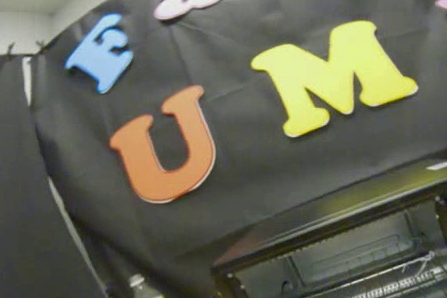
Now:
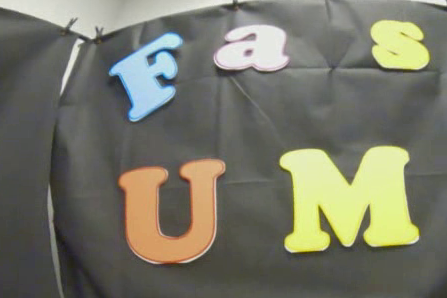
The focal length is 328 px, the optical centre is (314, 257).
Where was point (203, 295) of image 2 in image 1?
[225, 211]
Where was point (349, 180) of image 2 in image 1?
[325, 58]
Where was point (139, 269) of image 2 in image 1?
[155, 215]
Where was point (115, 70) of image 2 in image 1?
[70, 62]
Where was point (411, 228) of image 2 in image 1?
[406, 80]
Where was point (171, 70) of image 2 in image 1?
[121, 40]
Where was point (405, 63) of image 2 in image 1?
out of view
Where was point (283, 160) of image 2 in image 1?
[255, 63]
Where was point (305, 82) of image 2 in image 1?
[248, 1]
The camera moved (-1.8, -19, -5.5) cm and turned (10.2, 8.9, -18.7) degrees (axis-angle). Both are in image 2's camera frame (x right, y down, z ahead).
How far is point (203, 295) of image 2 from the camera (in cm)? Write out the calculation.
Same point in image 1: (225, 211)
Lens distortion: too large to triangulate
Depth by eye ≈ 80.7 cm
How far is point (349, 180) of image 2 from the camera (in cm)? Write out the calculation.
Same point in image 1: (325, 58)
Lens distortion: too large to triangulate
Depth by eye ≈ 84.9 cm
